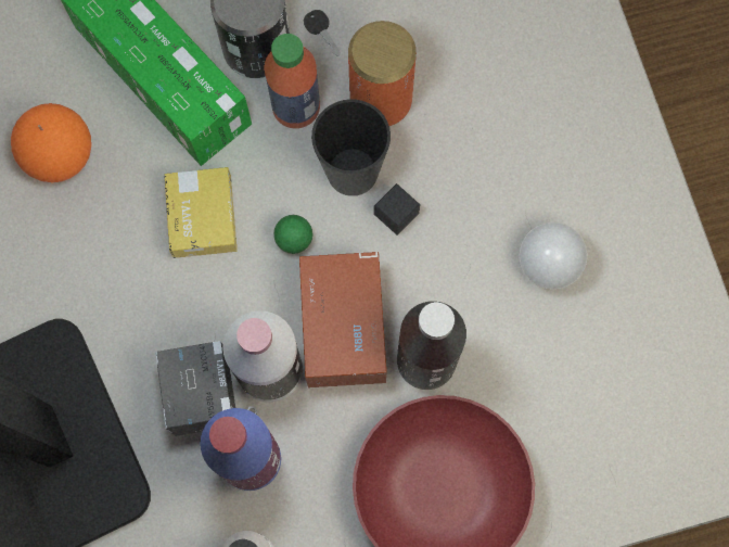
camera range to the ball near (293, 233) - 1207mm
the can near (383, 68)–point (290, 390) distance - 324mm
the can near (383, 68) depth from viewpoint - 1161mm
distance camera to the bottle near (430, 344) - 1053mm
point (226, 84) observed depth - 1208mm
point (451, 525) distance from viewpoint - 1168mm
